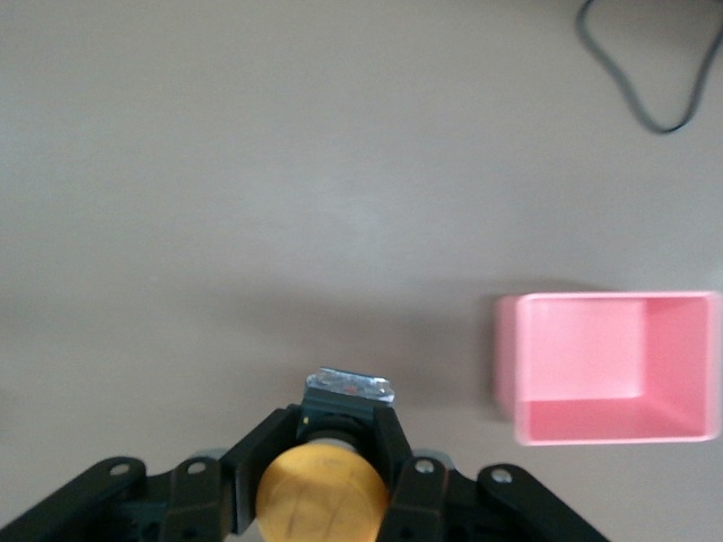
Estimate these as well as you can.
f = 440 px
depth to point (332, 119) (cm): 36
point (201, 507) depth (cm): 9
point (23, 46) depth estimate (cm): 35
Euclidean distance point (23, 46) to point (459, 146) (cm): 36
